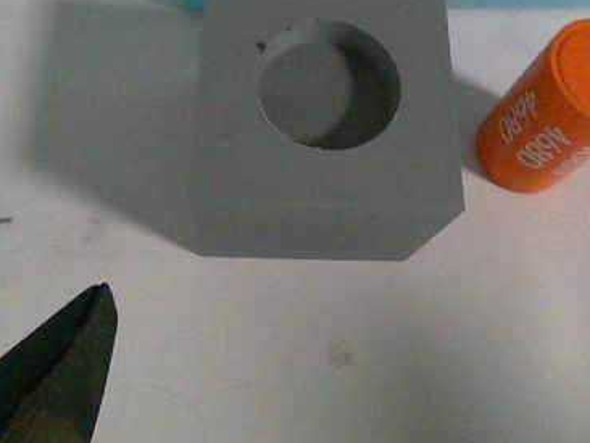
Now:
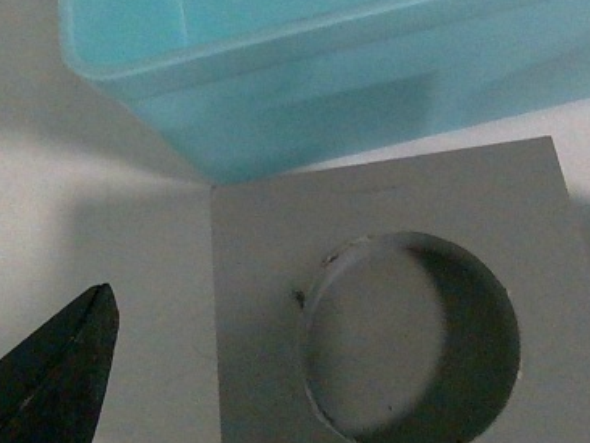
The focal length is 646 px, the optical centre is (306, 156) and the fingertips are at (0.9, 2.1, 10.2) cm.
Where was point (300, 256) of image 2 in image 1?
[266, 23]
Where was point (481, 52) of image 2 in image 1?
out of view
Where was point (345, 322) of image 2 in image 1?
[287, 79]
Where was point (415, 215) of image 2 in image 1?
[347, 13]
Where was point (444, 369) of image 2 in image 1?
[343, 123]
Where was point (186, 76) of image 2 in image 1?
out of view
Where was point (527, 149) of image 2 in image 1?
out of view
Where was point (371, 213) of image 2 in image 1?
[318, 6]
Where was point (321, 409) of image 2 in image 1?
[265, 116]
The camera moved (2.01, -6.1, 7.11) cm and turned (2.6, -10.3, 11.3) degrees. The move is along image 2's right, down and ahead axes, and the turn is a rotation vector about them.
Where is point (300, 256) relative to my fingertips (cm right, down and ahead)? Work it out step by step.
Match in image 1: (266, 23)
Lens distortion: small
Without the rotation = (266, 23) rotated by (-2.6, 10.3, -11.3) degrees = (359, 52)
Disparity in y = 52 - 256 = -204 px
Pixels from centre = 52 - 156 = -104 px
Depth = (focal length · move down - pixels from centre · move ahead) / disparity = (646 · (-6.1) - (-104) · 7.11) / (-204) = (-3940.6 - (-739.44)) / (-204) = -3201.16 / (-204) = 15.7 cm
Right of the camera = (x - centre x) · depth / focal length = (300 - 306) · 15.7 / 646 = -0.1 cm
Down from the camera = (y - centre y) · depth / focal length = (256 - 156) · 15.7 / 646 = 2.4 cm
From the fingertips = (right, down, depth) - fingertips = (-0.1, 2.4, 15.7) - (0.9, 2.1, 10.2) = (-1.0, 0.3, 5.5) cm
Is that point where the fingertips would close? no
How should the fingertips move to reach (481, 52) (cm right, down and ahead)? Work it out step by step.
Match in image 1: out of view, so can't triangulate
Depth by eye ≈ 18.4 cm
Right of the camera = (x - centre x) · depth / focal length = (481 - 306) · 18.4 / 646 = 5.0 cm
Down from the camera = (y - centre y) · depth / focal length = (52 - 156) · 18.4 / 646 = -3.0 cm
From the fingertips = (right, down, depth) - fingertips = (5.0, -3.0, 18.4) - (0.9, 2.1, 10.2) = (4.1, -5.1, 8.2) cm
Is that point where the fingertips would close? no
